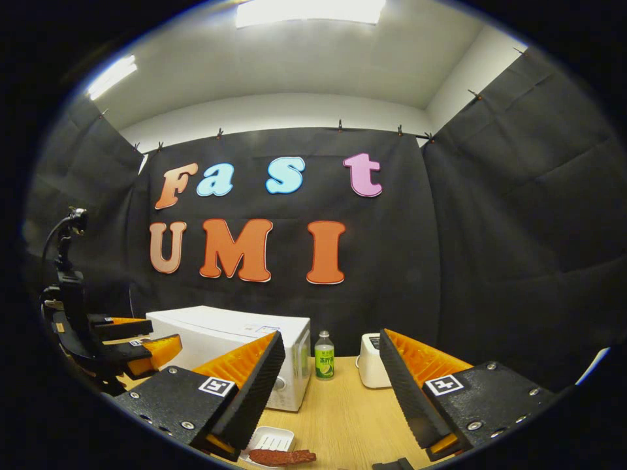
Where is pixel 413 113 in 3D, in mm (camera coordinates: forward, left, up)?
(1670, -1025, 1503)

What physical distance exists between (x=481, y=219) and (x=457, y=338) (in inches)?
22.14

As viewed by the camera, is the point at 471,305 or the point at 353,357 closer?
the point at 471,305

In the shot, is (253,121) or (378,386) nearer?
(378,386)

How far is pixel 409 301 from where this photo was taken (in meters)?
0.761

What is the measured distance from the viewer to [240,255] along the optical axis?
84.7cm

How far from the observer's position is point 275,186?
3.036 feet

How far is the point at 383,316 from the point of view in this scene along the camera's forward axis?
2.470 ft

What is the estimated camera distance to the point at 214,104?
167.9 centimetres

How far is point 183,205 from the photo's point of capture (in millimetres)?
920

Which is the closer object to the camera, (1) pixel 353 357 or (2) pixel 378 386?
(2) pixel 378 386

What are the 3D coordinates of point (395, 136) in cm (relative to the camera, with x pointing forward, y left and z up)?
(100.5, -45.8, 65.0)

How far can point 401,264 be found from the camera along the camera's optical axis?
80.6cm

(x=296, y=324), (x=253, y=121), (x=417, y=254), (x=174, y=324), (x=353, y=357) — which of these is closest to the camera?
(x=174, y=324)

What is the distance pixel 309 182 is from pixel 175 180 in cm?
74.9

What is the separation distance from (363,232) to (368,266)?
0.535 ft

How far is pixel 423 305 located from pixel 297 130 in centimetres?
118.9

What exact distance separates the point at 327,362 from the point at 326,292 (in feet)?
1.078

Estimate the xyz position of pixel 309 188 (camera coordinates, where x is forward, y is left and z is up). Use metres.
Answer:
(0.915, 0.021, 0.239)

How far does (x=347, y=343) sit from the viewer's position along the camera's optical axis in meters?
0.733

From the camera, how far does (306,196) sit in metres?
0.905

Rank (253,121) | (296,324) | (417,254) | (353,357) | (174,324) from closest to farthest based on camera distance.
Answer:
1. (174,324)
2. (296,324)
3. (353,357)
4. (417,254)
5. (253,121)

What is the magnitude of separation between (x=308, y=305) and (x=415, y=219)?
0.631m
